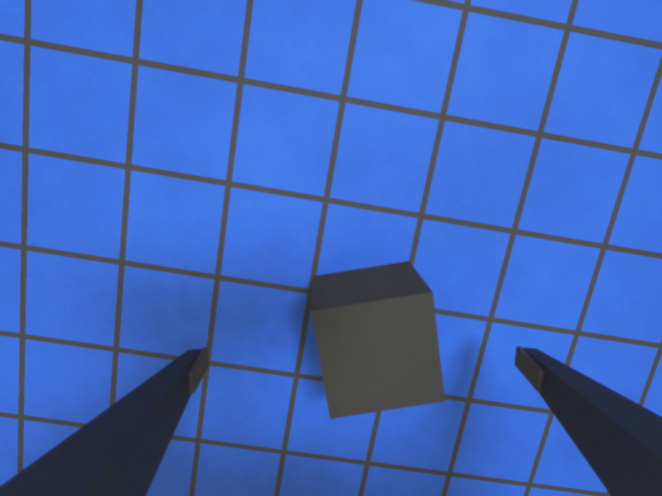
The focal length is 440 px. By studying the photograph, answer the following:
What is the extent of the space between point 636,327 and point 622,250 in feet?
0.103

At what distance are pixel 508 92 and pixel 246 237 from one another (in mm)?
100

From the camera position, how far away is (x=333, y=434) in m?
0.171

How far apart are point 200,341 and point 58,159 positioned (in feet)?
0.257

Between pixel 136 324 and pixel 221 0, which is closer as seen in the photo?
pixel 221 0

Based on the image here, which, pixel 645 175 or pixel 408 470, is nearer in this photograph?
pixel 645 175

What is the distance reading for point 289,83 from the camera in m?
0.142

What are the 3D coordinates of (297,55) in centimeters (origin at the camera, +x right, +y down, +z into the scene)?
(-1.1, -6.2, 14.0)

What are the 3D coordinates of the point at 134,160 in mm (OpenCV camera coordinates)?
(-65, -29, 146)

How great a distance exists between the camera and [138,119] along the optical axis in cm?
14.3

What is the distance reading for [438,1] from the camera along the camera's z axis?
13.7cm

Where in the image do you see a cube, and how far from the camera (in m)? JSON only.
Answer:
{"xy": [376, 339], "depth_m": 0.125}

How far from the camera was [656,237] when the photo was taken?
6.13 inches

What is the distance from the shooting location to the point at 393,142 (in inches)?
5.76

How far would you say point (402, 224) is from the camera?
15.3 cm

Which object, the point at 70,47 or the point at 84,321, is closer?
the point at 70,47

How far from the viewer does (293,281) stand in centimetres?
15.6

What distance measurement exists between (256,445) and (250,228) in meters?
0.086
